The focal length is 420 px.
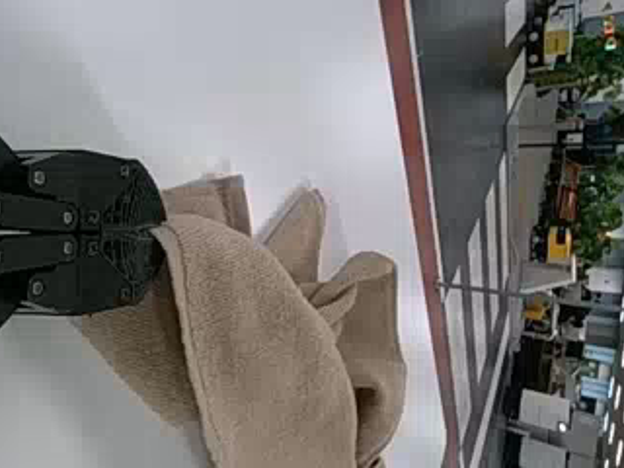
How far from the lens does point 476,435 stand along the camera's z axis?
5844mm

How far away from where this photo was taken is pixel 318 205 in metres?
0.368

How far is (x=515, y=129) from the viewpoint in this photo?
6.461m

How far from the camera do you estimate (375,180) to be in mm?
484

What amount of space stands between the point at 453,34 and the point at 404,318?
12.288 ft

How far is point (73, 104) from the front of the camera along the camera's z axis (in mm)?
196

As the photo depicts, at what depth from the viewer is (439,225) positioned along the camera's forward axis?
3.637m

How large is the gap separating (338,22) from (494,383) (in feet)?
24.134

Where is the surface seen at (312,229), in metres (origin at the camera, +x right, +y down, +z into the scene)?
(0.001, -0.004, 0.358)

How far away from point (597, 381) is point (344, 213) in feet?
32.612

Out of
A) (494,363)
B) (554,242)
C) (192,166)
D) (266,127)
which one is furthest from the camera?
(554,242)

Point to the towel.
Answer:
[256,342]

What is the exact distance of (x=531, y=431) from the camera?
8.079 meters

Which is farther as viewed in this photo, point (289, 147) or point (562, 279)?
point (562, 279)

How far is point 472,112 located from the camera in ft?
14.518

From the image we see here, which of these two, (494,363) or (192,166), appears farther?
(494,363)

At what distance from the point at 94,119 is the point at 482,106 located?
5.185 meters

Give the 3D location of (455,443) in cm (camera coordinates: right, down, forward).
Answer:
(162.9, 238.6, 479.2)
